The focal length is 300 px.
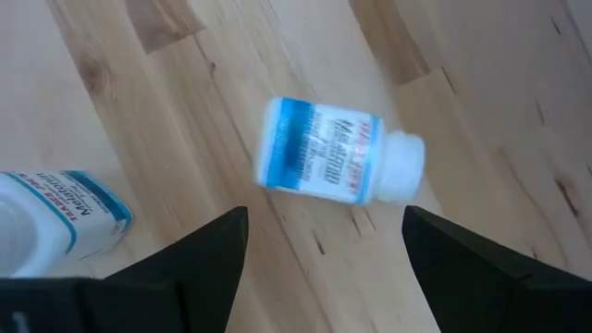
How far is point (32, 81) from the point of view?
0.189 metres

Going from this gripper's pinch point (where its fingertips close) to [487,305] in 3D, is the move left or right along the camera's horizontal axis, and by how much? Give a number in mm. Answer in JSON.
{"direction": "right", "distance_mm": 30}

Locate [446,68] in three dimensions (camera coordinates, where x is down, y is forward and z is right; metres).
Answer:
(-0.066, 0.195, 0.094)

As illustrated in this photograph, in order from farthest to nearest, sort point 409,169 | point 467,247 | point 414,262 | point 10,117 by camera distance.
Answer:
point 10,117, point 409,169, point 414,262, point 467,247

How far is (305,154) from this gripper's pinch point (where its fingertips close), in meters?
0.050

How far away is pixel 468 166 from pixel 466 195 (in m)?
0.019

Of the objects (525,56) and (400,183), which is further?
(525,56)

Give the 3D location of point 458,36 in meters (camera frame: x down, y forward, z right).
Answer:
(-0.087, 0.195, 0.102)

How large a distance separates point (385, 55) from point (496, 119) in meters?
0.084

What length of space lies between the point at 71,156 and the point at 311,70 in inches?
6.39

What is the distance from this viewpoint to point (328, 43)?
193mm

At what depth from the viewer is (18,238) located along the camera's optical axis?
0.382 feet

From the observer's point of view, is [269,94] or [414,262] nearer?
[414,262]

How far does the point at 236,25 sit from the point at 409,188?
146 mm

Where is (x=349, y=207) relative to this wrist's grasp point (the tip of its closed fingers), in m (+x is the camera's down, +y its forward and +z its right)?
(0.006, 0.085, 0.020)

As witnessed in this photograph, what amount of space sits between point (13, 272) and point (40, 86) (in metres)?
0.127

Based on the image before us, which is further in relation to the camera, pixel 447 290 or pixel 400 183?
pixel 400 183

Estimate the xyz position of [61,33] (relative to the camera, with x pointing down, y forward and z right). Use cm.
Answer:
(-8.7, 18.9, -15.3)

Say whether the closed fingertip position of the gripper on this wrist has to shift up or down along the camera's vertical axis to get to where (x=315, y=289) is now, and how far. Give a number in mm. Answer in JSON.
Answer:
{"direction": "down", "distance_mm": 58}

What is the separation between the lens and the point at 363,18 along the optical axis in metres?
0.193

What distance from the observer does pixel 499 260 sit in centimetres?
6.6

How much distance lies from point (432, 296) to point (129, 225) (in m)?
0.178

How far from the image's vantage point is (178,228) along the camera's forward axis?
0.191 meters

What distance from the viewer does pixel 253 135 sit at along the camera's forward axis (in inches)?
7.56

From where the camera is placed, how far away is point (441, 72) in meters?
0.195

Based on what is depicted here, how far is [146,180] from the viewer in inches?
7.51

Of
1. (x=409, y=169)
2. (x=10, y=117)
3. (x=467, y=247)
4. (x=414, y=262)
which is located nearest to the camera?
(x=467, y=247)
